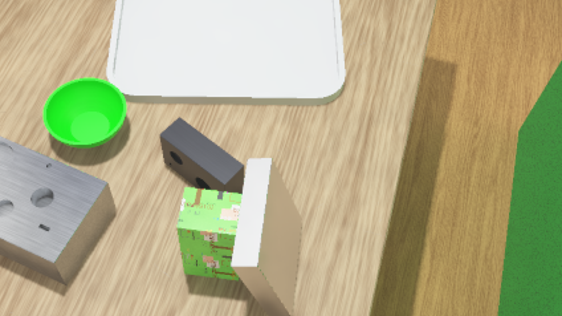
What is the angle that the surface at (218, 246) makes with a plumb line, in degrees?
0°
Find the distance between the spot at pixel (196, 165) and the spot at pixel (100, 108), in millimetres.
167 millimeters
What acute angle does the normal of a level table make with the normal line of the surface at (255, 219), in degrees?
18°
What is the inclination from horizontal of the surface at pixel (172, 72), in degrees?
0°
